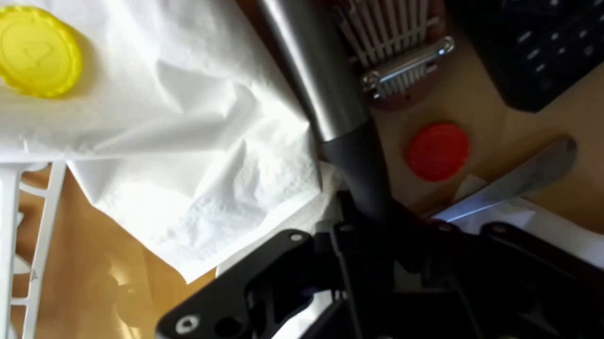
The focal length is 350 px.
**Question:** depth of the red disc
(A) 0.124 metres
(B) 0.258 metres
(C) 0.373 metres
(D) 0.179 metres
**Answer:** (D) 0.179 metres

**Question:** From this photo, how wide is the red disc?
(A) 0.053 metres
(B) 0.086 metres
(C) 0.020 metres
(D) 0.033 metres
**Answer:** (D) 0.033 metres

